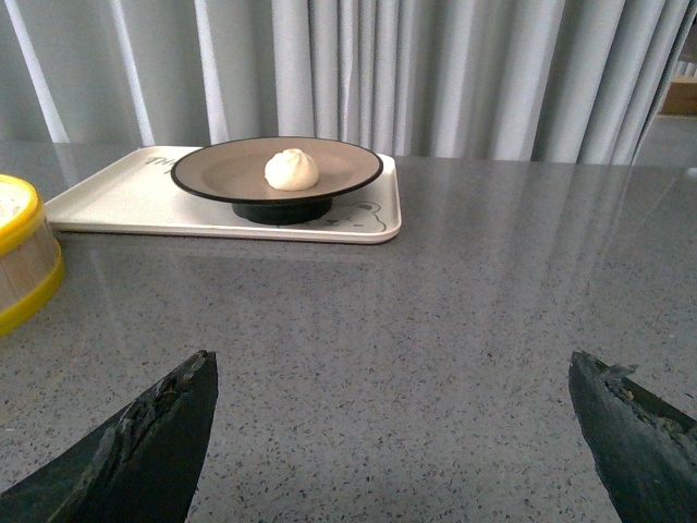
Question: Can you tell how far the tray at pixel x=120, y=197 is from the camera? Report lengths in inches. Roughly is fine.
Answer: 20 inches.

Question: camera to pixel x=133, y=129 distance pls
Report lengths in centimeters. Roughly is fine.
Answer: It's about 73 centimeters away.

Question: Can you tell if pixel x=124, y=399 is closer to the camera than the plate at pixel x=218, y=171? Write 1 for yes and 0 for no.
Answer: 1

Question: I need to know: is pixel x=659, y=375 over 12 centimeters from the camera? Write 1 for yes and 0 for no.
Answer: 1

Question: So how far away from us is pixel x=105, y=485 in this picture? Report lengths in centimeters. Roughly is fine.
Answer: Somewhere near 6 centimeters.

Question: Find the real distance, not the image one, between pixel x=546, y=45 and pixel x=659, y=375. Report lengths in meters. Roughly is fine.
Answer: Around 0.50 meters.

